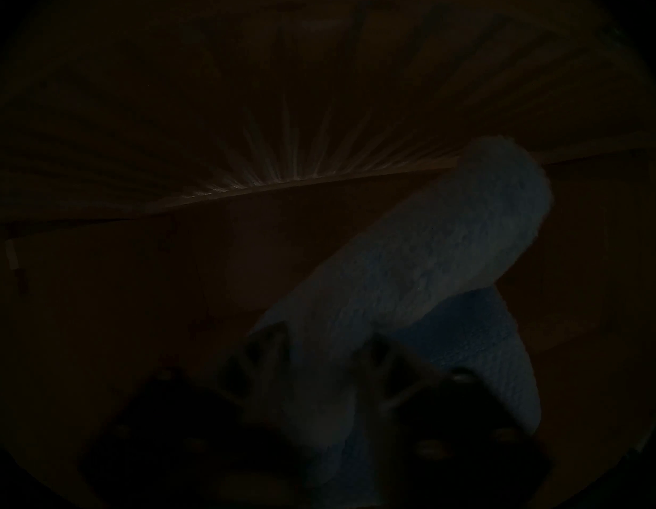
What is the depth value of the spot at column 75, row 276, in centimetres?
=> I'd estimate 12.5 cm.
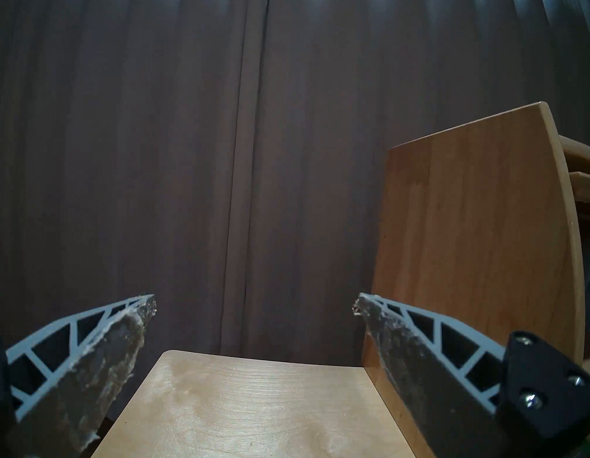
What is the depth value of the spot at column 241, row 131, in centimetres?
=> I'd estimate 99.0 cm.
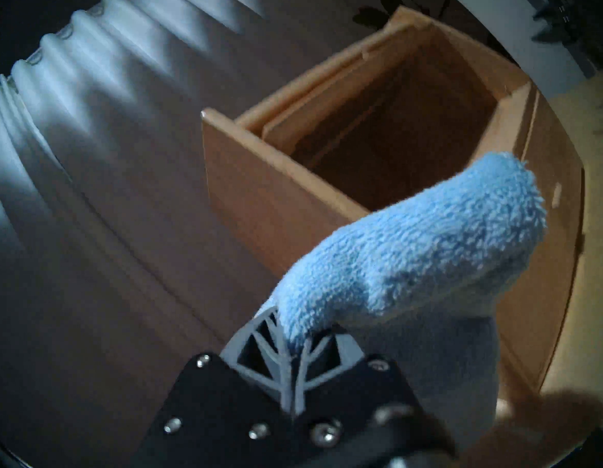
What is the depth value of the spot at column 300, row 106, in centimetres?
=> I'd estimate 20.7 cm.
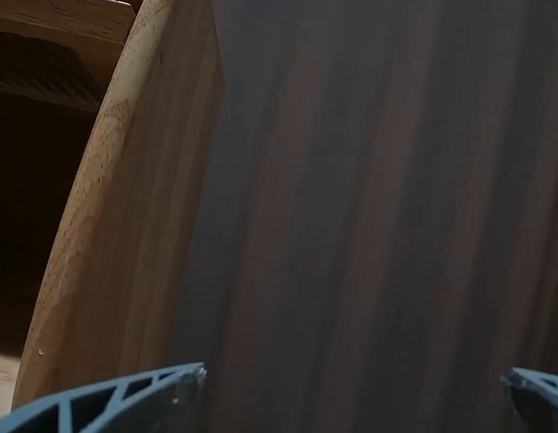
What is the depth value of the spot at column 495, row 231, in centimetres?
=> I'd estimate 103.5 cm.
